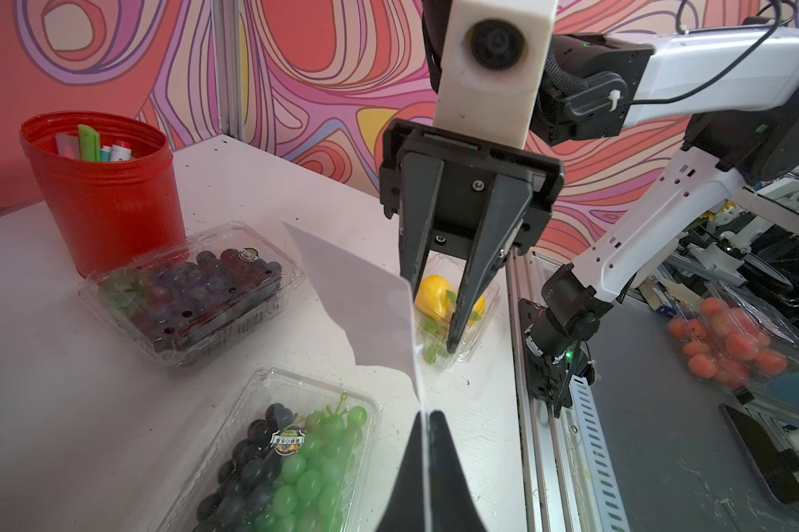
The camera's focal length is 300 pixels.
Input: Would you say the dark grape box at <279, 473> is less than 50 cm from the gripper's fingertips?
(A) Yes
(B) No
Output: (A)
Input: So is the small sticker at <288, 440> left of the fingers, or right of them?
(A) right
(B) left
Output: (B)
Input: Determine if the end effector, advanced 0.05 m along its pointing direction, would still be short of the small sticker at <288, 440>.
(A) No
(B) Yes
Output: (B)
